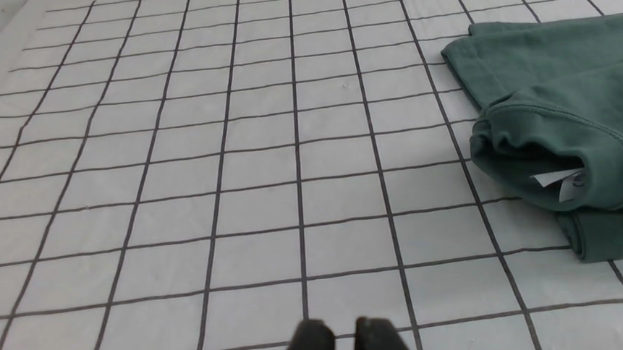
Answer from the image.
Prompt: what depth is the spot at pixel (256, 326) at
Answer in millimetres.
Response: I'd estimate 290mm.

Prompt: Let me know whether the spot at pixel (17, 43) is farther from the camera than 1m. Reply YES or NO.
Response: NO

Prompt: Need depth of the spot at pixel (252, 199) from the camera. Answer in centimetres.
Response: Close to 36.6cm.

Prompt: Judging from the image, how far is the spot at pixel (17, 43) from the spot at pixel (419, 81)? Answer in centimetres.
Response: Close to 36.2cm.

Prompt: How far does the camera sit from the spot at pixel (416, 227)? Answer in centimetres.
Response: Approximately 32.9cm.

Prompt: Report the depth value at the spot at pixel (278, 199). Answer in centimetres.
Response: Approximately 36.3cm.

